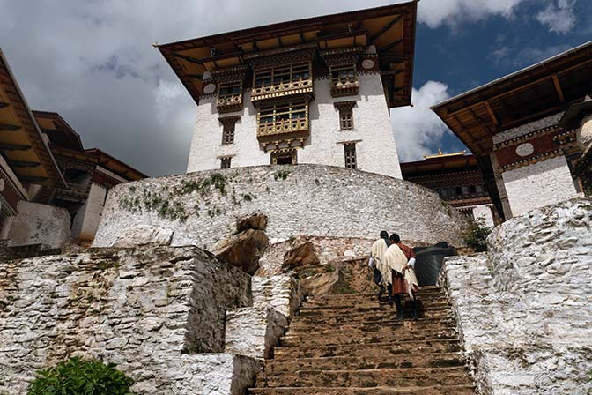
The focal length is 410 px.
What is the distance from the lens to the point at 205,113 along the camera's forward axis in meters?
27.6

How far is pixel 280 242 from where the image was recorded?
1705 cm

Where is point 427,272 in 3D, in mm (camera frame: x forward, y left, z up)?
(10305, -3344, -1890)

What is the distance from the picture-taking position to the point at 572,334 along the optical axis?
5031mm

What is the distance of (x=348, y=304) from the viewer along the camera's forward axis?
8078 millimetres

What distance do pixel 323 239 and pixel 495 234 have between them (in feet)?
36.5

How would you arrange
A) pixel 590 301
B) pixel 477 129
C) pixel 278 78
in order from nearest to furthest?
1. pixel 590 301
2. pixel 477 129
3. pixel 278 78

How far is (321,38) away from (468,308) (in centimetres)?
2301

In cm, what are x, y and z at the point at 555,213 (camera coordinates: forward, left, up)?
(554, -354, -22)

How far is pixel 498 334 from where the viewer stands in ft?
18.5

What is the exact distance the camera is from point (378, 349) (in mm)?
6020

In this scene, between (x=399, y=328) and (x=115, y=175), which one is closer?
(x=399, y=328)

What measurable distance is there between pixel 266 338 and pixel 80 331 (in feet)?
9.34

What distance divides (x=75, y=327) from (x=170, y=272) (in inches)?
69.0

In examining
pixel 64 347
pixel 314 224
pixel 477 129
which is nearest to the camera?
pixel 64 347

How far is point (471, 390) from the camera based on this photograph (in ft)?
15.9

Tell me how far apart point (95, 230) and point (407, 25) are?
2495 centimetres

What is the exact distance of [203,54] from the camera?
28531mm

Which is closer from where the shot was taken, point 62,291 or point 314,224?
point 62,291

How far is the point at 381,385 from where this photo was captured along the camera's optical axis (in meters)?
5.21

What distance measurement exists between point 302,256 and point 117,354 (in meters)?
10.2

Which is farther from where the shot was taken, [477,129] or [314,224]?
[314,224]

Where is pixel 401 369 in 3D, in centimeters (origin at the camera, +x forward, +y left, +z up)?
(534, -139, -227)
